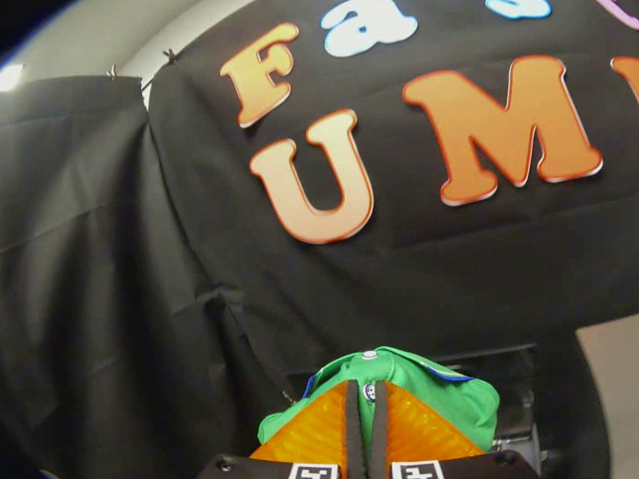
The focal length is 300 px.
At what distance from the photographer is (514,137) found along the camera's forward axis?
0.475 meters

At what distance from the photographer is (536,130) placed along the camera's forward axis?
1.467 feet

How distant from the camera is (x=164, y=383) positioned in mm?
686

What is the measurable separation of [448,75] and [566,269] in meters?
0.552

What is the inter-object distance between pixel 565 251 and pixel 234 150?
0.915 meters

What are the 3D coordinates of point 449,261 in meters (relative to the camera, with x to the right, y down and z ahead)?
(0.284, 0.052, 0.609)

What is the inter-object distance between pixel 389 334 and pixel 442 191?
0.439 meters

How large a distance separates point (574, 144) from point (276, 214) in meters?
0.750

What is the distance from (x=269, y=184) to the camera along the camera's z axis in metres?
0.775

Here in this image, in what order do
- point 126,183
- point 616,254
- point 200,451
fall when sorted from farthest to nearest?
1. point 126,183
2. point 200,451
3. point 616,254

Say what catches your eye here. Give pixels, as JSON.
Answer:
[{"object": "green garment", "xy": [413, 379]}]

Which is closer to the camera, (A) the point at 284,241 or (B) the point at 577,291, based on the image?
(B) the point at 577,291

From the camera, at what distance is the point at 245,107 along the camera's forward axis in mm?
773

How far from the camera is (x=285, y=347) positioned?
0.877 m

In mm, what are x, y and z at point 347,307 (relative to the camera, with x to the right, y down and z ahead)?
(72, 206, 767)

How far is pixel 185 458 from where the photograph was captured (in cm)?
58.5

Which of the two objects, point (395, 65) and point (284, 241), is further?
point (284, 241)

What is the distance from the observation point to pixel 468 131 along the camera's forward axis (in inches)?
20.27
